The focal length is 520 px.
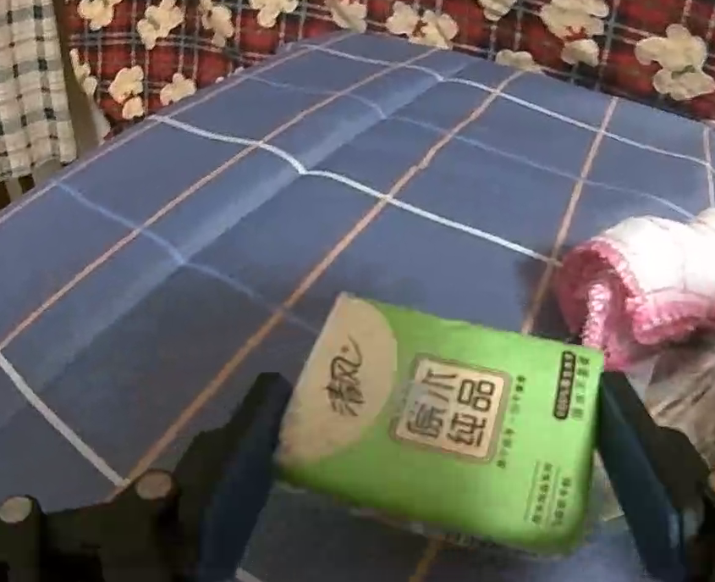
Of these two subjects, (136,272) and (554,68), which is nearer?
(136,272)

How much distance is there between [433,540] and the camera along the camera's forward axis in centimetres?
14.0

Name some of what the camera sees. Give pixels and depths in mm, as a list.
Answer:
- green tissue pack (446,429): 104 mm
- blue checked cloth (184,260): 225 mm

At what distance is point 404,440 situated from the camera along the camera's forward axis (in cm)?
10.4

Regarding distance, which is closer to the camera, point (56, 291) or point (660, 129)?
point (56, 291)

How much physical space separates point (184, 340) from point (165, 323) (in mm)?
14

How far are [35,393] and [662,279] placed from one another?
0.23 meters

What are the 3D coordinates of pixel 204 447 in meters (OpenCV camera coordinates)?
(-0.030, 0.030, 0.094)

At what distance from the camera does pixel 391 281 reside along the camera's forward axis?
22.2 cm

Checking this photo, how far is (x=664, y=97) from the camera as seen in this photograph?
1.231 ft

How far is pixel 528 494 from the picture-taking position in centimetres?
9.3

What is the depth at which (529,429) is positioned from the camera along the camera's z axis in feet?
0.33

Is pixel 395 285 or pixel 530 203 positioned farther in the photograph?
pixel 530 203

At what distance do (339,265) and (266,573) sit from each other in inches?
5.29

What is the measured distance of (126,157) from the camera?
0.942ft

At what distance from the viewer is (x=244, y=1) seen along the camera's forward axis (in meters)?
0.54

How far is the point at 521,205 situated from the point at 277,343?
155 millimetres

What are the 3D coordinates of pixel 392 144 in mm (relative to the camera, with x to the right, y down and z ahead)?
(20, -90, 311)
